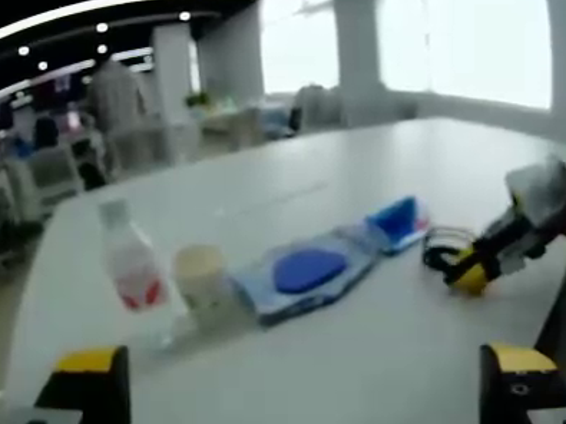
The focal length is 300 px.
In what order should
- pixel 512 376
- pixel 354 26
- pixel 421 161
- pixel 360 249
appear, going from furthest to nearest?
pixel 354 26
pixel 421 161
pixel 360 249
pixel 512 376

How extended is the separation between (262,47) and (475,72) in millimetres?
3371

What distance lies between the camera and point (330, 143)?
1.223 metres

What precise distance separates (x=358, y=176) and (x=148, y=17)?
5.329m

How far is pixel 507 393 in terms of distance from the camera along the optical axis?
0.059 metres

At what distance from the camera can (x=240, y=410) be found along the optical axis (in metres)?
0.229

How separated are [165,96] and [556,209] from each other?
571.4 centimetres

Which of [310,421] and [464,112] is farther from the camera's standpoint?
[464,112]

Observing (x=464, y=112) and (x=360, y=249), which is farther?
(x=464, y=112)

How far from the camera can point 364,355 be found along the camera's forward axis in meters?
0.275

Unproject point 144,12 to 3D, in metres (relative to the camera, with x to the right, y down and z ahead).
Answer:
(-2.432, -3.443, 4.004)

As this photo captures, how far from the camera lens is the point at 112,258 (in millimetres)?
257

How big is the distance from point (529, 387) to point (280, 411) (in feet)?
0.732

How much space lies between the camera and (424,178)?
2.468 ft

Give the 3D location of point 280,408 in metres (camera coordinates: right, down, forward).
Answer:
(-0.005, 0.173, 0.229)

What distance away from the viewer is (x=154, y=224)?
63.3cm

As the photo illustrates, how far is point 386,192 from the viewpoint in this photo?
68.4cm

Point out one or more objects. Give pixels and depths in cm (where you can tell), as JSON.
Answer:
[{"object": "cable", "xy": [444, 252]}, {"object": "smaller blue packet", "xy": [401, 224], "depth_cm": 49.6}, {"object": "plastic bottle", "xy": [131, 262], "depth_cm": 26.4}, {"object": "paper cup", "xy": [202, 282], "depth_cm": 30.6}, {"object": "blue lid", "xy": [310, 274], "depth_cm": 40.0}]
